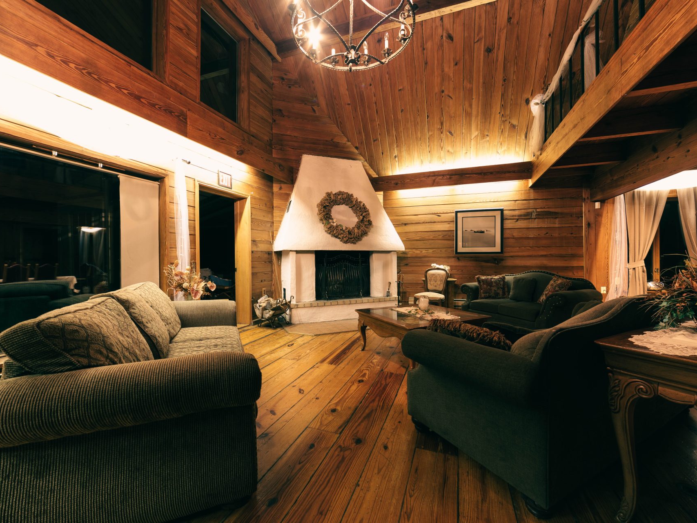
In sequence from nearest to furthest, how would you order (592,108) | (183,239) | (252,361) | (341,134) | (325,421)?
(252,361) < (325,421) < (592,108) < (183,239) < (341,134)

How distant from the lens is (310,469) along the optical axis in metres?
1.48

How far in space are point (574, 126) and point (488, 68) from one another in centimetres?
182

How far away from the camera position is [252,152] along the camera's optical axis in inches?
171

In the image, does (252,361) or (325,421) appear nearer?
(252,361)

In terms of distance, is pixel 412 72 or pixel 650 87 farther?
pixel 412 72

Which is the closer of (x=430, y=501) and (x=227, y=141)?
(x=430, y=501)

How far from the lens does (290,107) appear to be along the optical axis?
16.6 feet

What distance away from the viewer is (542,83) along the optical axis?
4.41 m

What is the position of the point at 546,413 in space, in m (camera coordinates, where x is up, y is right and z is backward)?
(-0.55, 0.72, -1.15)

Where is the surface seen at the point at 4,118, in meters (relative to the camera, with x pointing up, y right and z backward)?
(0.95, -2.30, -2.02)

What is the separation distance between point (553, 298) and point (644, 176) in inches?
65.7

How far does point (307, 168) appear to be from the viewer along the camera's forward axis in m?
5.06

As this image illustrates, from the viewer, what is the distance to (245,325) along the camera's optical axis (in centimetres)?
453

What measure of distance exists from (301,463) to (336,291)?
3.74 metres

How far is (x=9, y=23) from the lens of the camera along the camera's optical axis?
75.4 inches

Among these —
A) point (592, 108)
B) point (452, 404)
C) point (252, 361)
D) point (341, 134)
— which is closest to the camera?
point (252, 361)

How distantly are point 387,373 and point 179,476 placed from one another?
6.11 feet

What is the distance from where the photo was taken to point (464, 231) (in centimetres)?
567

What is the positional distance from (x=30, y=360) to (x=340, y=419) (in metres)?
1.52

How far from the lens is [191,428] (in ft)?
3.75

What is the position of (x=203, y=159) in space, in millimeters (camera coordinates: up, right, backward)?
(1254, -1785, -3775)

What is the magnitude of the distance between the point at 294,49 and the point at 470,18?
2419mm
